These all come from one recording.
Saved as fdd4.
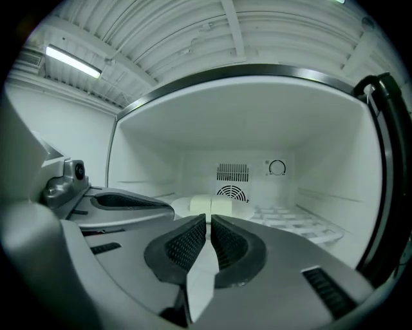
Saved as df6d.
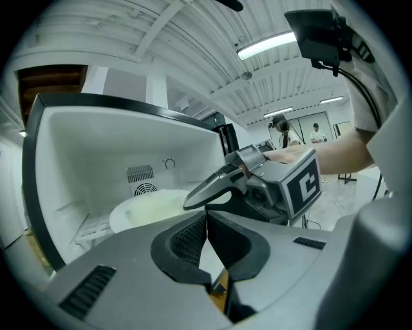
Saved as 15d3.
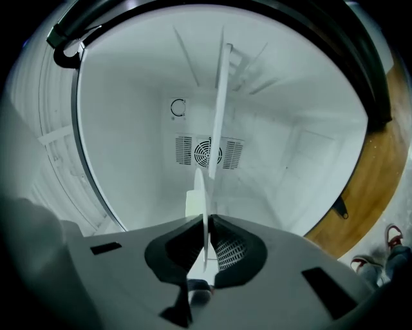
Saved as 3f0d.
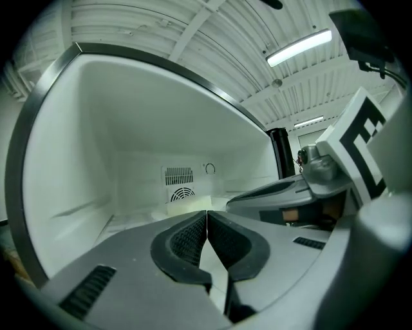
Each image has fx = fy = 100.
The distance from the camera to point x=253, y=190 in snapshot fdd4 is 0.26 meters.
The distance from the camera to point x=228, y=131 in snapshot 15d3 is 0.28 meters.
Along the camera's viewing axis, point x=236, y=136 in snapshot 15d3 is 0.28 meters out.
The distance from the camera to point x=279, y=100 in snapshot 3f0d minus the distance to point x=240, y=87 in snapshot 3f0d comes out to 0.39 meters.
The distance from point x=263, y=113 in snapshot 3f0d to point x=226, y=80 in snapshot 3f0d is 2.53 meters.
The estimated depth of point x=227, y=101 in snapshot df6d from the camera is 3.72 meters.
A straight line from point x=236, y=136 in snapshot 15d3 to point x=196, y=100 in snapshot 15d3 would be 0.16 meters long.
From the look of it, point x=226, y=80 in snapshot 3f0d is 2.15 meters from the camera.
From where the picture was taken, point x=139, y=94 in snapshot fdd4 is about 2.27 meters away.
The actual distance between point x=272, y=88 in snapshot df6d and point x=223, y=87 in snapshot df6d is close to 2.16 meters.
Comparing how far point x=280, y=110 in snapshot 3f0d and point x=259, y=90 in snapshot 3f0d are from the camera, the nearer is point x=259, y=90 in snapshot 3f0d.
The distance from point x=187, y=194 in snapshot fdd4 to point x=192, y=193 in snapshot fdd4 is 0.02 meters.
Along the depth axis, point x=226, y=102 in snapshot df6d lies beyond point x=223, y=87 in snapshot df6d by 1.05 meters.
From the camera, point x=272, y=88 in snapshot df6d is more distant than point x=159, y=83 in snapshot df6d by 1.52 meters.
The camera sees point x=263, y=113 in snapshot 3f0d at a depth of 3.69 meters.
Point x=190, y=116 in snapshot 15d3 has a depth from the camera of 0.27 meters.
